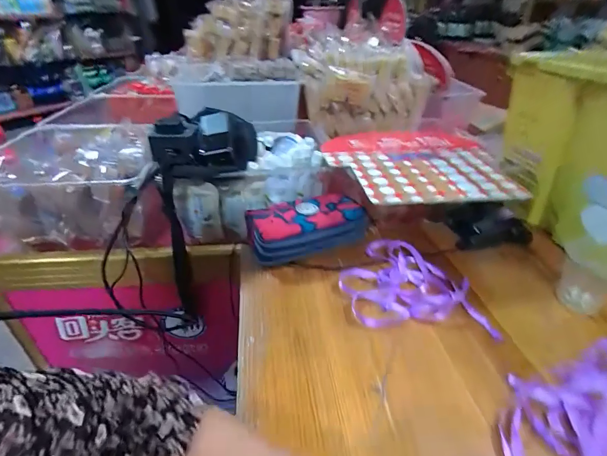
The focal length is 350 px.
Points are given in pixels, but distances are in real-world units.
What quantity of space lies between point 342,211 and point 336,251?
6.7 centimetres

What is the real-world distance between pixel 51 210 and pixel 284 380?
49.3cm

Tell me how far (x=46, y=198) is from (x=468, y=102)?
117.3 centimetres

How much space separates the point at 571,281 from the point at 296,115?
603 millimetres

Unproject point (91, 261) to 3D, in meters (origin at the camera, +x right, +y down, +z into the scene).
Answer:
(-0.347, 0.055, 0.568)

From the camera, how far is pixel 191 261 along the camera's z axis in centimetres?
58.5

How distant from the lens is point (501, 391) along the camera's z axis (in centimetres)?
34.3

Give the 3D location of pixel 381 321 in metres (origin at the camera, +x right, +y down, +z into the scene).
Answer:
(0.090, 0.109, 0.404)

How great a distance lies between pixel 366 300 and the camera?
17.20 inches

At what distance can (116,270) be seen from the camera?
57.5 cm

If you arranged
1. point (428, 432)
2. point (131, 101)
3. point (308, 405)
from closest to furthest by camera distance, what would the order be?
point (428, 432)
point (308, 405)
point (131, 101)

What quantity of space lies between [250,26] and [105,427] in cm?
103.1

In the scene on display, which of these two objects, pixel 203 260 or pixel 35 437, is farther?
pixel 203 260

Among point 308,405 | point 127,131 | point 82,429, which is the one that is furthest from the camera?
point 127,131

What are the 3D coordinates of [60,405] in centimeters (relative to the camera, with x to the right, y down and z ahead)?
(-15.9, 11.6, 22.6)

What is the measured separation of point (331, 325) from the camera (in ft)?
1.297

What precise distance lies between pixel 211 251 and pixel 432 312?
14.26 inches

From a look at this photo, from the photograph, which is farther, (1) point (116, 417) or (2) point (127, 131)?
(2) point (127, 131)

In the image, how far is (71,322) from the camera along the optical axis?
0.651 m

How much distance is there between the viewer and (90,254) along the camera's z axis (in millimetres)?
564

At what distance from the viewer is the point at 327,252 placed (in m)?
0.504

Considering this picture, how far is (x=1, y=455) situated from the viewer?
19.0 centimetres

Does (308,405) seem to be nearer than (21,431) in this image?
No
